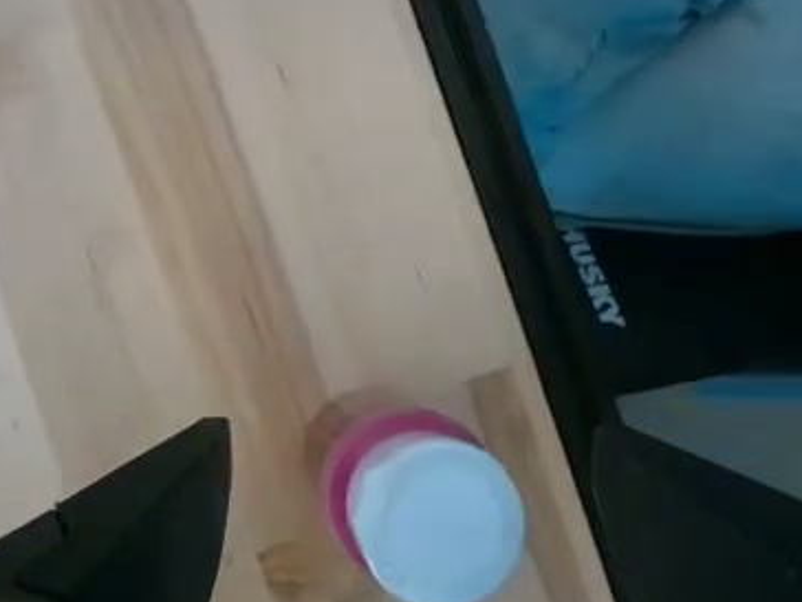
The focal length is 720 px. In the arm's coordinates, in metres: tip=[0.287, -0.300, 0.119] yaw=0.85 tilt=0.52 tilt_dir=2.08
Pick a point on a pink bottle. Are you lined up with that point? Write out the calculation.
Pink bottle: at (410, 506)
Going straight down, the gripper lands at: (400, 448)
Error right in the image: about 0.000 m
Error up in the image: about -0.009 m
Image right, in the arm's axes = (cos(yaw), sin(yaw)) = (cos(0.85), sin(0.85)) = (0.660, 0.751)
Image up, in the arm's axes = (-sin(yaw), cos(yaw)) = (-0.751, 0.660)
Move = error right * image right + error up * image up = 0.000 * (0.660, 0.751) + (-0.009) * (-0.751, 0.660) = (0.007, -0.006) m
Goal = tip + move = (0.287, -0.300) + (0.007, -0.006) = (0.294, -0.306) m
Length of the move = sqrt(0.007^2 + (-0.006)^2) = 0.009 m
Lined up (within 0.02 m)? 0.009 < 0.02, so yes
